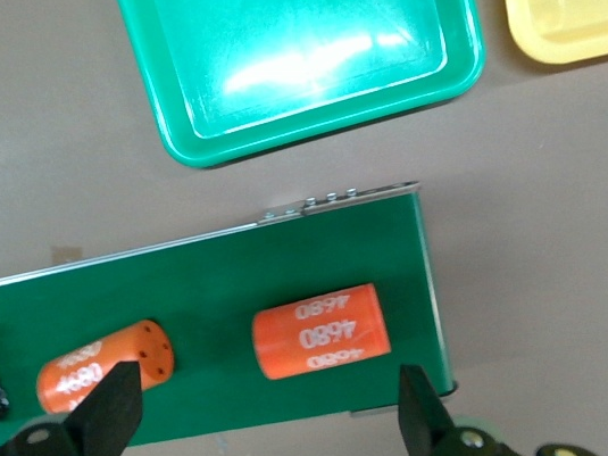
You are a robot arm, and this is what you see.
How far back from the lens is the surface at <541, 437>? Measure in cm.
40
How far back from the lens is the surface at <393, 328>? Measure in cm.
31
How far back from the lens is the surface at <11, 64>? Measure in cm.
36
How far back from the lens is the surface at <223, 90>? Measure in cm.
35
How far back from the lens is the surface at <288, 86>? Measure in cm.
35
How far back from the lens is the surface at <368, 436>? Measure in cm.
41
